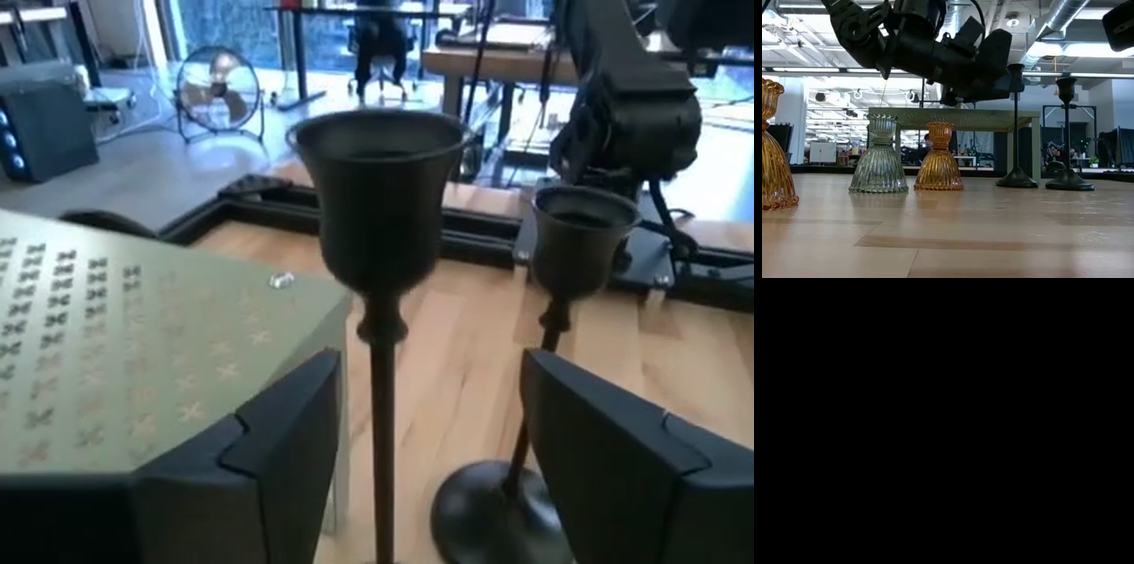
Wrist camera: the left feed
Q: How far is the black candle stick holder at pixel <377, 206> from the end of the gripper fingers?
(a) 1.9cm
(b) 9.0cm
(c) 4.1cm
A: c
